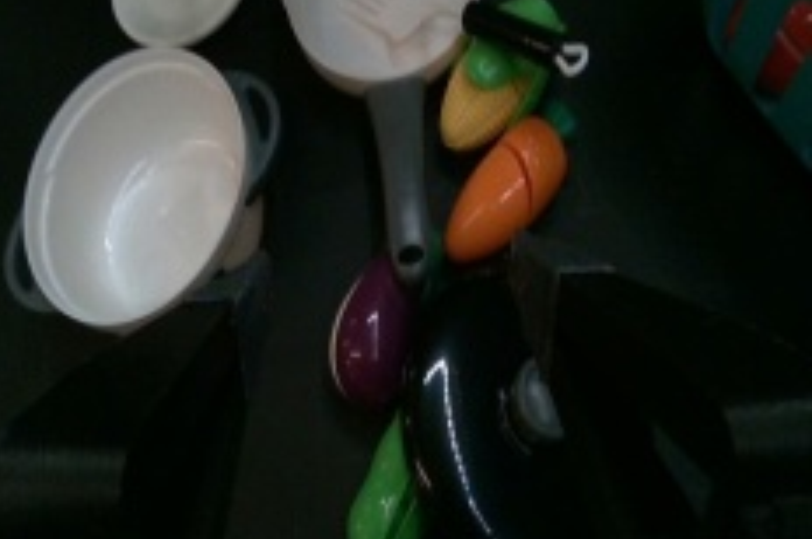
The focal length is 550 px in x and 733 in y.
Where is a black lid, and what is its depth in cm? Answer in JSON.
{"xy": [505, 439], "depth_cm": 23.0}
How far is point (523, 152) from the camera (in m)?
0.28
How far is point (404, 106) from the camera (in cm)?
28.9
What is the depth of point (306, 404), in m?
0.28
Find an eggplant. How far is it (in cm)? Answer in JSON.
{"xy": [376, 334], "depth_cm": 26.3}
